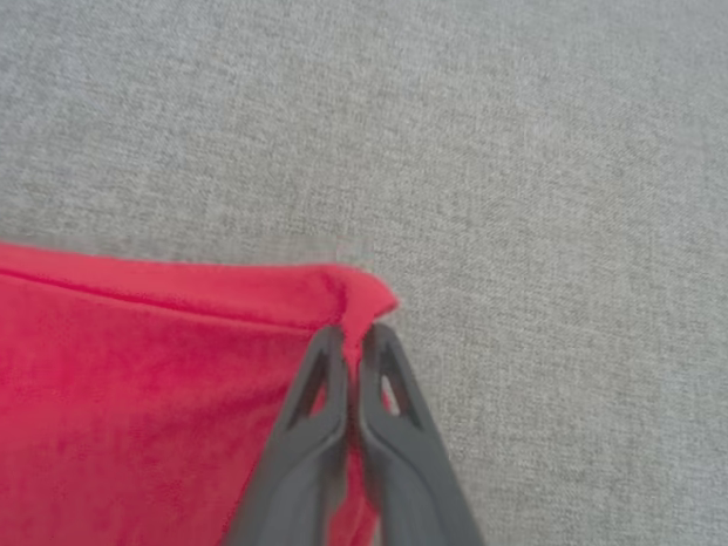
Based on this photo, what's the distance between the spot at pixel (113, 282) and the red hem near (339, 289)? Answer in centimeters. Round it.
5 cm.
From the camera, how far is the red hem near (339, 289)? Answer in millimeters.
141 mm.
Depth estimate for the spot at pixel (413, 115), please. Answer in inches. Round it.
7 in.
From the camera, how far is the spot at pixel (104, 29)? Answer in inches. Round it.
6 in.
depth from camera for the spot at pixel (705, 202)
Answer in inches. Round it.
7 in.
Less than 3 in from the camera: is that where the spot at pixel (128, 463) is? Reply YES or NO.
NO.
